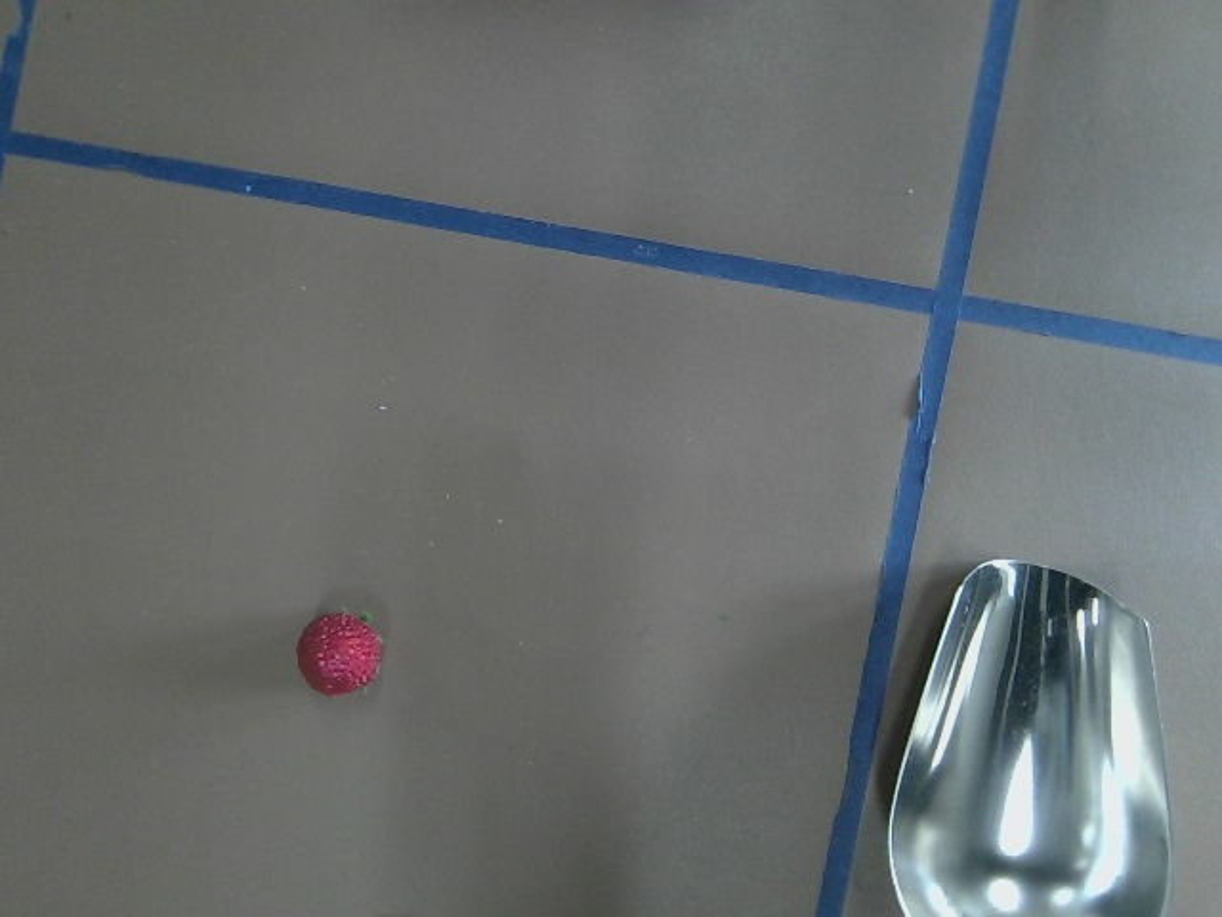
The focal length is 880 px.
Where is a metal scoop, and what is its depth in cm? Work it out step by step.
Location: (1032, 747)
Endpoints: (907, 738), (1161, 738)
Size in pixels = 1161 - 907 = 254 px
Real size ≈ 9.3 cm
Distance = focal length * real size / size in pixels = 880 * 9.3 / 254 = 32.2 cm
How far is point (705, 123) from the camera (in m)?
0.35
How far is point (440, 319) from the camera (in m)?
0.36
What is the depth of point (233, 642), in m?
0.36
